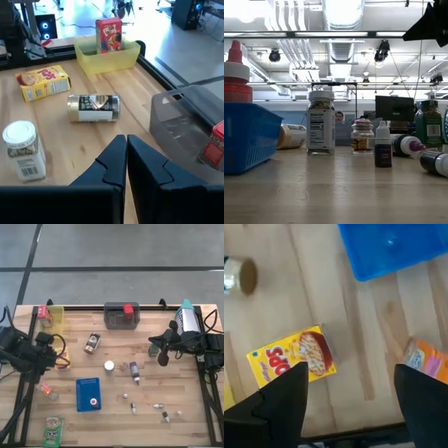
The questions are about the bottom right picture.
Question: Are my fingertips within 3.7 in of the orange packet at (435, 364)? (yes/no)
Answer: No.

